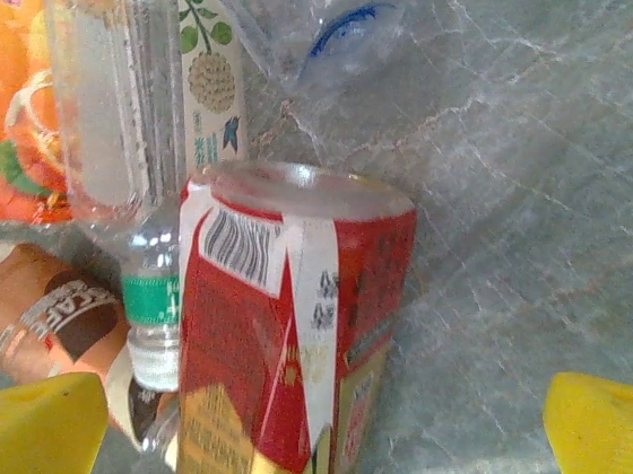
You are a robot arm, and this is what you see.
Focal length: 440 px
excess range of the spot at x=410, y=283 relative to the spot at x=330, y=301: 5 cm
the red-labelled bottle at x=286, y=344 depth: 11 cm
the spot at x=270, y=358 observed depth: 12 cm
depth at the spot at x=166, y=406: 21 cm
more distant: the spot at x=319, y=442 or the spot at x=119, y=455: The spot at x=119, y=455
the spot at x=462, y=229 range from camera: 15 cm
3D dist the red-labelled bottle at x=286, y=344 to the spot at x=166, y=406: 12 cm
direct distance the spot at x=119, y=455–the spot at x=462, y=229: 26 cm
